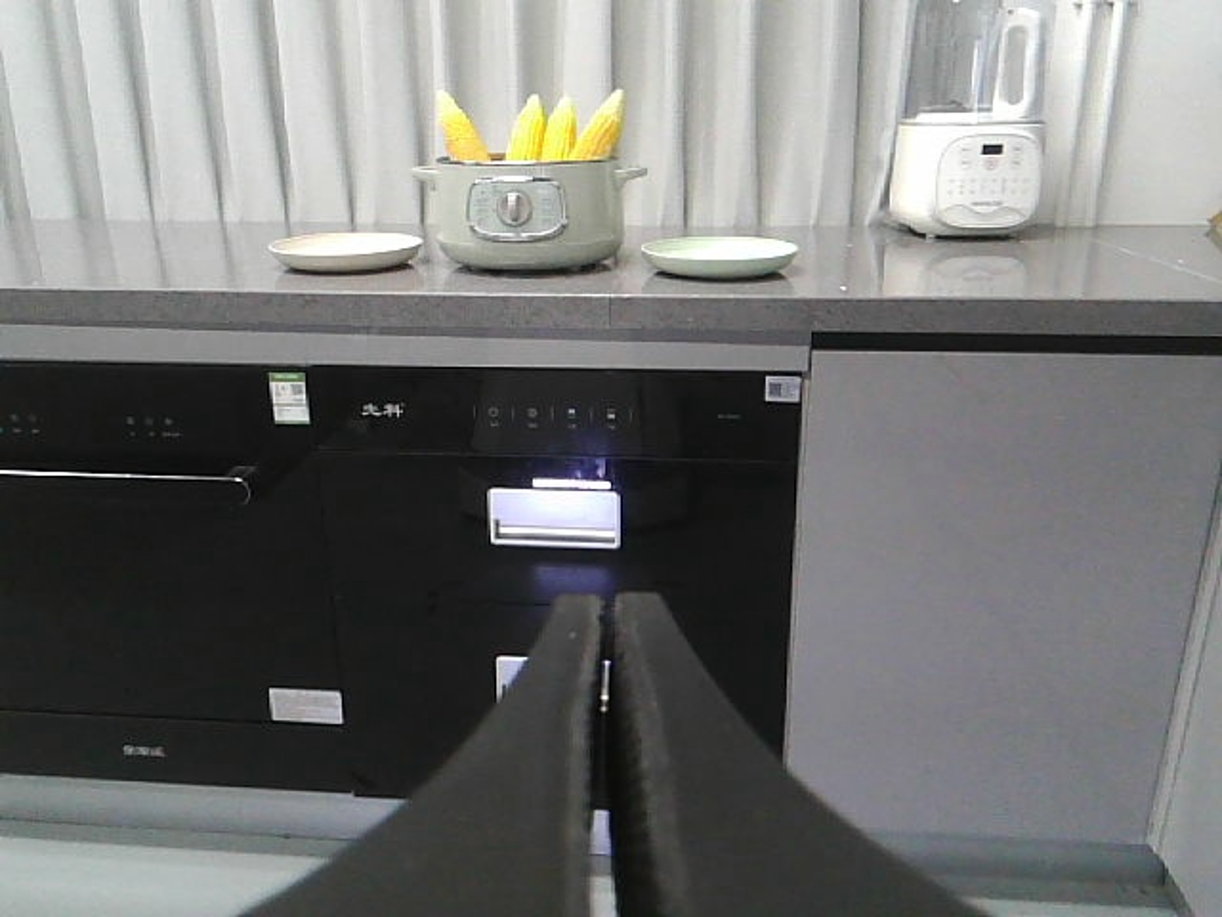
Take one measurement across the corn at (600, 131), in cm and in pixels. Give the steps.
True span ≈ 9.4 cm
Edge pixels: (587, 160), (621, 91)
Span in pixels = √((621 - 587)² + (160 - 91)²) = 77 px
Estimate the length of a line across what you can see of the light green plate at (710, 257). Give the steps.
True span ≈ 17.6 cm
Edge pixels: (646, 257), (793, 257)
Span in pixels = 793 - 646 = 147 px
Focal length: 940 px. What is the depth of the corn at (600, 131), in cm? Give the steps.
Distance = focal length · true span / span in pixels = 940 · 9.4 / 77 = 114.8 cm
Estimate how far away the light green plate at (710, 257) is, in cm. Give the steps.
Distance = focal length · true span / span in pixels = 940 · 17.6 / 147 = 112.5 cm
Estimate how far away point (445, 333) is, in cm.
109.6
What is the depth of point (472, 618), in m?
1.224
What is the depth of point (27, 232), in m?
1.603
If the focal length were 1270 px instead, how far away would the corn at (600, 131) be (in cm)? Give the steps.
Distance = focal length · true span / span in pixels = 1270 · 9.4 / 77 = 155.0 cm
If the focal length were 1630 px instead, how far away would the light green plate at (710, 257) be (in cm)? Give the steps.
Distance = focal length · true span / span in pixels = 1630 · 17.6 / 147 = 195.2 cm
